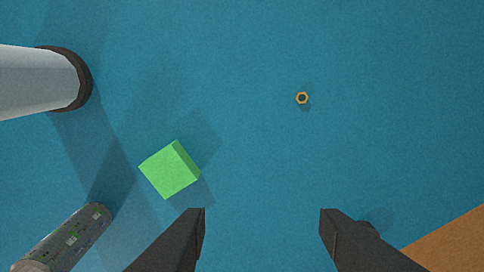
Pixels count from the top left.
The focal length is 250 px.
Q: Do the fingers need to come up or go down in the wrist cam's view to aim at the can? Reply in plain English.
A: In the gripper's camera frame, the direction toward the can is down.
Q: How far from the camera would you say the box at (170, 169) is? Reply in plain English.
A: Along the camera's viewing axis, the box is 13.9 inches out.
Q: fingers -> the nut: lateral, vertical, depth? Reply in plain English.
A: Measured from the fingertips in the gripper frame, the nut lies 3.3 inches right, 1.2 inches up and 10.3 inches forward.
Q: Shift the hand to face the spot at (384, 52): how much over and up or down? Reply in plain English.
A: Aligning the claw with the spot at (384, 52) in the end effector's frame takes 7.6 inches right and 3.7 inches up.
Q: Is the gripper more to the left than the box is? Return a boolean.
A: False
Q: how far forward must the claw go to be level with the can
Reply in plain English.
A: The remaining forward travel before the fingers are even with the can is 7.2 inches.
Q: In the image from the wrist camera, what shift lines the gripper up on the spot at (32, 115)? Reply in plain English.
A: Pointing the fingers straight at the spot at (32, 115) calls for a shift of 12.5 inches left and 0.3 inches up.
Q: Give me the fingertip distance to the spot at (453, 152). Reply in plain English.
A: The gap from the gripper tips to the spot at (453, 152) is around 16.5 inches.
